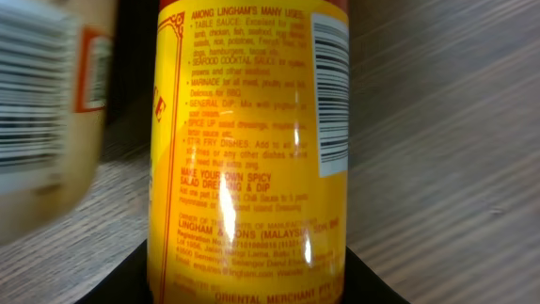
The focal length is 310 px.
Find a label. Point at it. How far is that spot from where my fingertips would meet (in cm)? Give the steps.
Where the fingertips would meet: pixel (238, 252), depth ≈ 9.5 cm
Label: pixel (247, 191), depth ≈ 5.5 cm
Ahead = object depth - fingertip depth = 5.5 - 9.5 = -4.0 cm
Right of the fingertips ≈ 0.2 cm
Down from the fingertips ≈ -2.5 cm
Distance = √(ahead² + right² + down²) = √((-4.0)² + 0.2² + (-2.5)²) = 4.7 cm
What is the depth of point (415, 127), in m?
0.12
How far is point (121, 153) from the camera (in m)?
0.11
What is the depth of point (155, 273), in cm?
6.3
